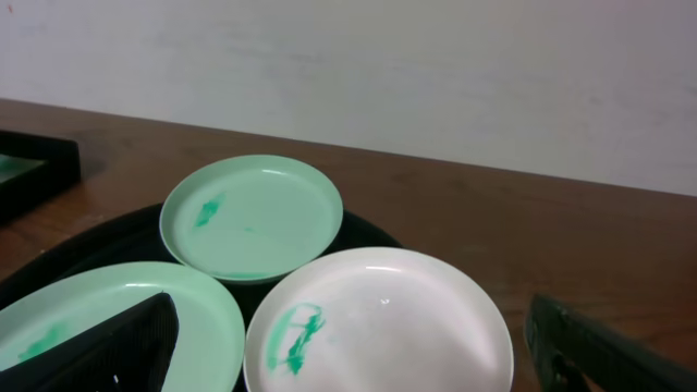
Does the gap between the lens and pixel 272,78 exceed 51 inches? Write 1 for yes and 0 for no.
0

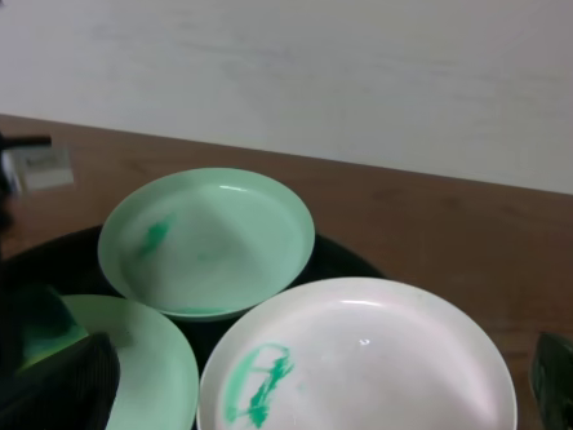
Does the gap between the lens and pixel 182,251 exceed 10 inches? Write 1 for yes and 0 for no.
1

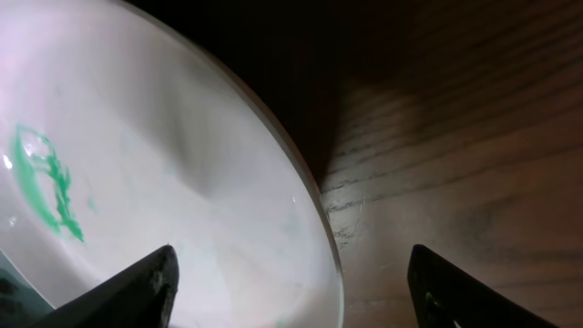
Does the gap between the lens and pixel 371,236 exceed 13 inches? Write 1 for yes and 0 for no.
0

